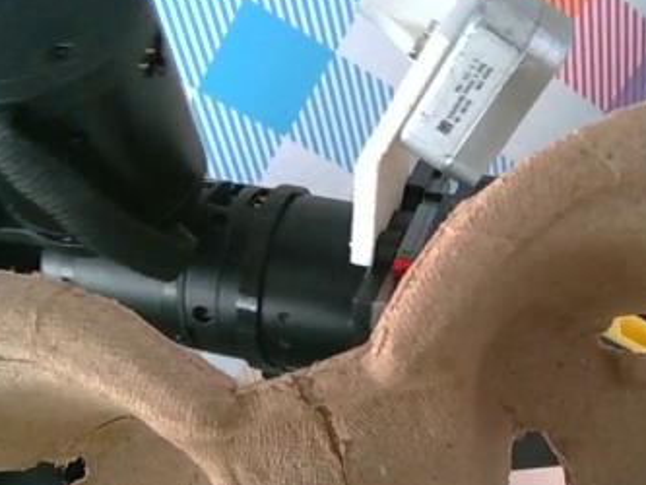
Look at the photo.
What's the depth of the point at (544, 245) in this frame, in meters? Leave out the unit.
0.079
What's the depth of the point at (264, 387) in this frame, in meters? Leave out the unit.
0.077
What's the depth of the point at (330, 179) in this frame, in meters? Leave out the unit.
0.732
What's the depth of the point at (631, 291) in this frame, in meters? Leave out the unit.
0.095
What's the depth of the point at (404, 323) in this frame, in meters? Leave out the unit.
0.075
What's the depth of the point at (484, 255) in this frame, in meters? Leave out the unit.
0.075
